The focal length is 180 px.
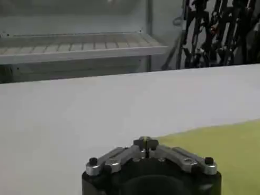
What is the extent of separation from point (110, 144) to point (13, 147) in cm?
12.5

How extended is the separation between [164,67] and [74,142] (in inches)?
46.24

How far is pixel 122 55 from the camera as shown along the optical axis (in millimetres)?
834

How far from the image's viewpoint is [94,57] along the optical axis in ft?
2.68

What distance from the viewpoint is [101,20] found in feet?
3.59

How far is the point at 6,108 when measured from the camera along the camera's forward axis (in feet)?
0.99

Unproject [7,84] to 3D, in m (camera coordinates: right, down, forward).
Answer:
(-0.264, -0.028, 0.381)

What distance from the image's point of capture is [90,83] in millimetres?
384

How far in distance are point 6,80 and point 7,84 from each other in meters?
0.89

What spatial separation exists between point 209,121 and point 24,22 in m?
1.15

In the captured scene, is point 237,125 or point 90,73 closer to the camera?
point 237,125

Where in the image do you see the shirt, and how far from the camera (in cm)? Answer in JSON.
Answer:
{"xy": [251, 153], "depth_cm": 21.3}

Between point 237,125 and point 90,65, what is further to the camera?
point 90,65

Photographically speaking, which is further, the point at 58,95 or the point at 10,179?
the point at 58,95

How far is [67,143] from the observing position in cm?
23.2

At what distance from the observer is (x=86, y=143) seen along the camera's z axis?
23.2cm

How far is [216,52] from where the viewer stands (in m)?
1.08

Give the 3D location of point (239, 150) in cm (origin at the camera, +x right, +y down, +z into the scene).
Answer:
(14.0, 6.8, 21.6)
